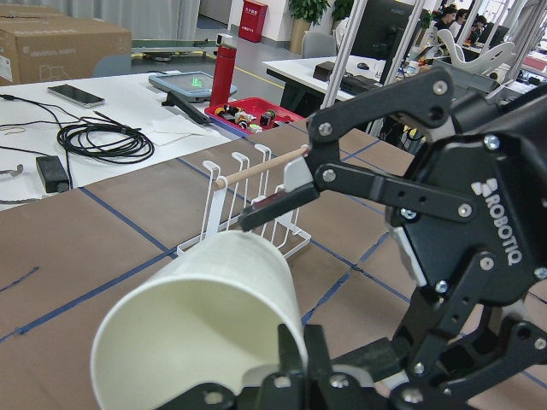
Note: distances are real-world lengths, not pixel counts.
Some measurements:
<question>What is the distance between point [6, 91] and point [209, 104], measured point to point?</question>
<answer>around 61.4 cm</answer>
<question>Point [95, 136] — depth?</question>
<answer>around 105.9 cm</answer>
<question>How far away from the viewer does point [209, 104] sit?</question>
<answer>around 142.0 cm</answer>
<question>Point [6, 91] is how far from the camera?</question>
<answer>around 115.9 cm</answer>
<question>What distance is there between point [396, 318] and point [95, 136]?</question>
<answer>around 87.5 cm</answer>
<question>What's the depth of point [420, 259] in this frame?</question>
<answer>around 17.2 cm</answer>
